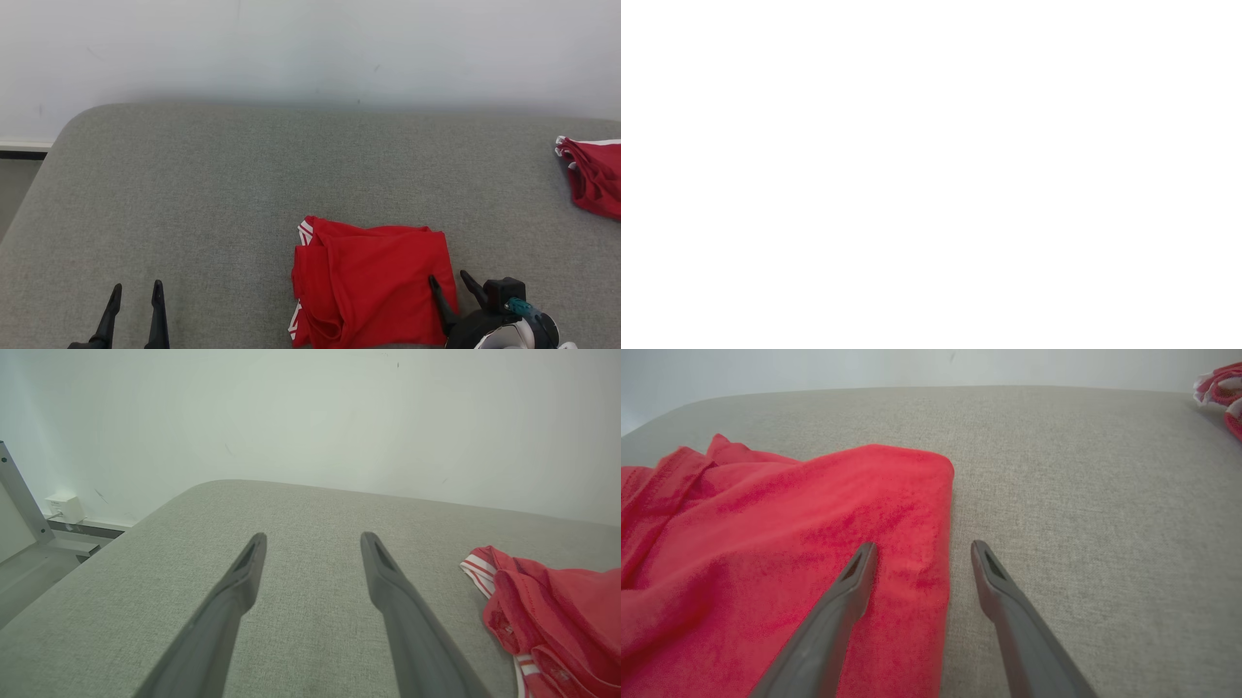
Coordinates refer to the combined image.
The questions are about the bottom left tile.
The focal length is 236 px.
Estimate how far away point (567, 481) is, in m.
0.576
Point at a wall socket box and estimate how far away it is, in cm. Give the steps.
Location: (65, 508)
Edge pixels: (53, 514), (79, 502)
Apparent size = √((79 − 53)² + (514 − 502)²) = 29 px
Real size ≈ 9.2 cm
Depth = focal length × real size ÷ apparent size = 236 × 9.2 ÷ 29 = 74.9 cm
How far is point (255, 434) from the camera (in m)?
0.606
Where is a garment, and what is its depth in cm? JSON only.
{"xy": [552, 611], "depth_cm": 19.3}
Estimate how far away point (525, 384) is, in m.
0.493
